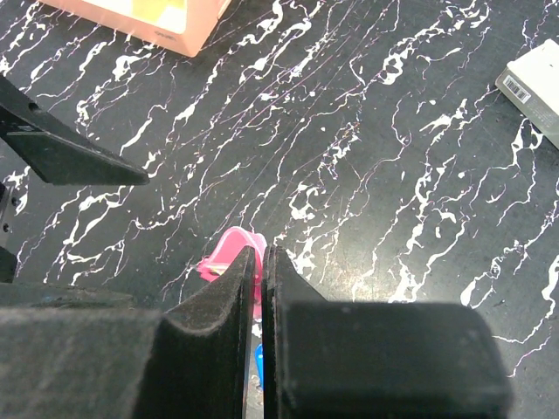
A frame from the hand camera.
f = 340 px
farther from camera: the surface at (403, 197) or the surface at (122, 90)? The surface at (122, 90).
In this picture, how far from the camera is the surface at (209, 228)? 37.9 cm.
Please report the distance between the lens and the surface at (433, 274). 33.5 cm.
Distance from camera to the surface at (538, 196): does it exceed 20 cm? Yes.
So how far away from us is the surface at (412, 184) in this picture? 36.2 cm.
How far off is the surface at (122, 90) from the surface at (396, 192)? 36.7 cm.
